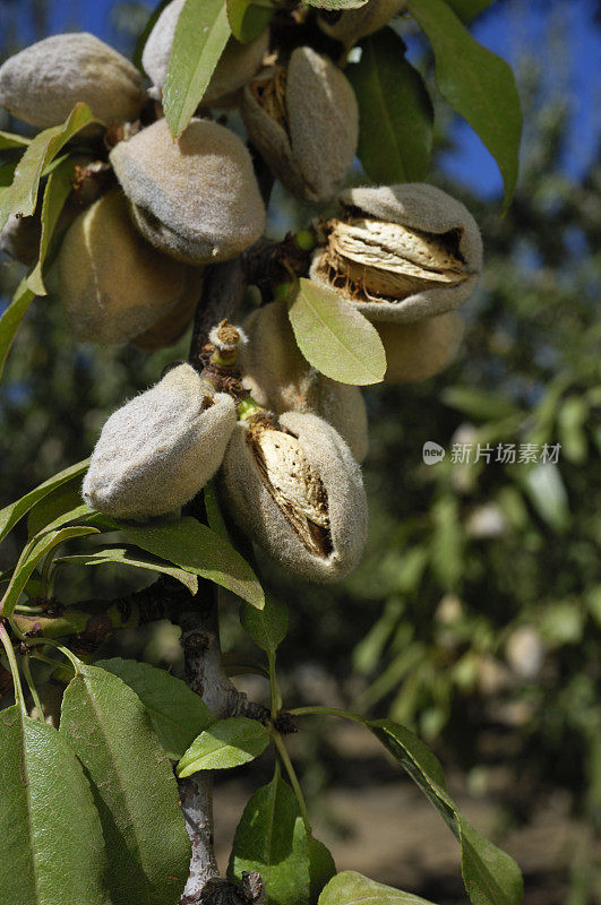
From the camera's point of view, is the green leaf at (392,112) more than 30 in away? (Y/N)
N
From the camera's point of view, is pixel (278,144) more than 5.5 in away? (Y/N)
Y
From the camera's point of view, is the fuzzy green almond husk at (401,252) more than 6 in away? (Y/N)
Y
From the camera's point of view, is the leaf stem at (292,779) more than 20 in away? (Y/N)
N
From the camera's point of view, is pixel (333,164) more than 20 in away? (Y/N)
N
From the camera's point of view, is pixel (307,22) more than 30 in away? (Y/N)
N
